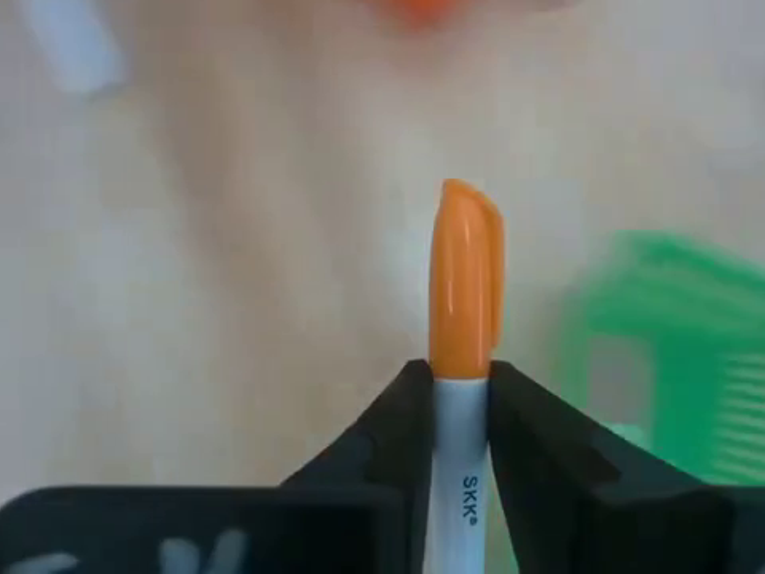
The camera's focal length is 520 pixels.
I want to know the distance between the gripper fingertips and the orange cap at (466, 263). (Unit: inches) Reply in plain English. I estimate 1.0 in.
